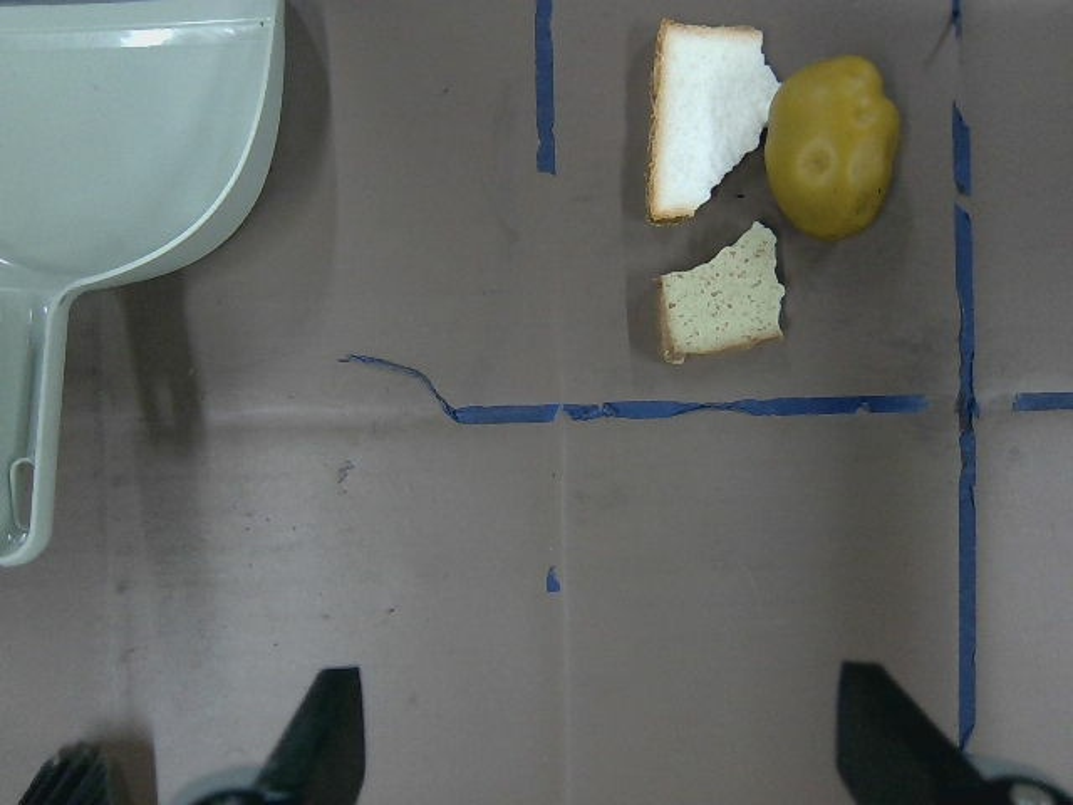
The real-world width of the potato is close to 6.5 centimetres.
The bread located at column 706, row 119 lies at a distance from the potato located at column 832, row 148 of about 7.0 centimetres.
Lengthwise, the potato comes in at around 9.2 centimetres.
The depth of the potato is 38.9 centimetres.
